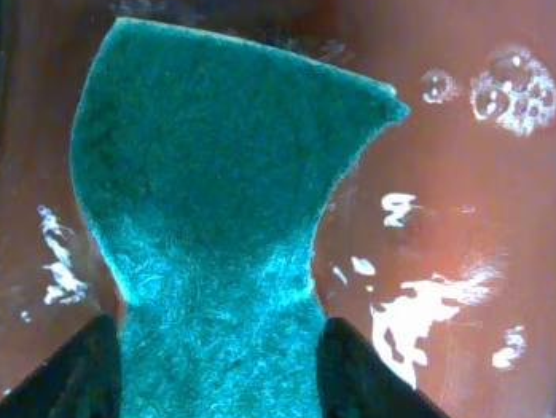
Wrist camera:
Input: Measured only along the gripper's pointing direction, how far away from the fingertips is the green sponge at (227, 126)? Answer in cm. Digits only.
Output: 2.4
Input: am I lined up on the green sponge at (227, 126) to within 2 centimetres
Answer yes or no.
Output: no
